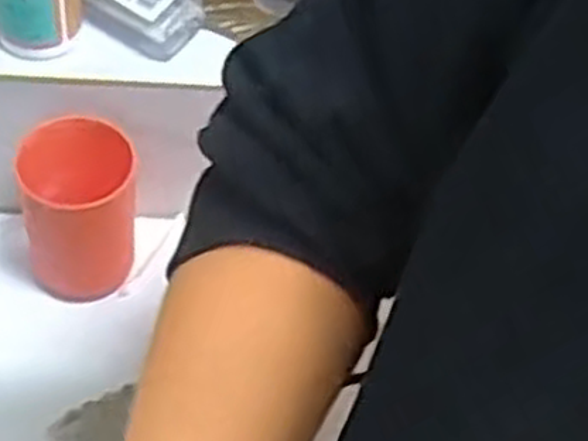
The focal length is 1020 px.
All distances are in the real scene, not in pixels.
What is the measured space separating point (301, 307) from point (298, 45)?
88 millimetres

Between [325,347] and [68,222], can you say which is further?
[68,222]

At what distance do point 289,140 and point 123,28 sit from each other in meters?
0.288

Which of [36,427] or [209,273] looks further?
[36,427]

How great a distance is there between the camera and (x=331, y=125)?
317mm

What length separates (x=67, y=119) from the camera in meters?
0.579

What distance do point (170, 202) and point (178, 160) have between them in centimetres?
3.6

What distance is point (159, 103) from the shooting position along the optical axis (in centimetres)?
60.8

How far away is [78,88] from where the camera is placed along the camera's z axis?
0.586 m

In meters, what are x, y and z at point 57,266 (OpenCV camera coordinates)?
(-0.138, 0.027, 0.593)

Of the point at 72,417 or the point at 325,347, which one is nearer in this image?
the point at 325,347

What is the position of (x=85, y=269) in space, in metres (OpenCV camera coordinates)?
(-0.124, 0.029, 0.601)

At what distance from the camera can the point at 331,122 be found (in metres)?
0.316

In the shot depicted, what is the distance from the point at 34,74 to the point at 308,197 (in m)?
0.328

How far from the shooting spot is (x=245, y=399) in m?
0.324

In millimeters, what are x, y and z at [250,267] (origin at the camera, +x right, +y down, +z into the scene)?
(-14, 16, 336)

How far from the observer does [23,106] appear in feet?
1.942

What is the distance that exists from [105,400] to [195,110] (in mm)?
180

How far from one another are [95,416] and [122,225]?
114 mm

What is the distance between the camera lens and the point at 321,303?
0.339 meters

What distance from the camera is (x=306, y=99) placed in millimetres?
325
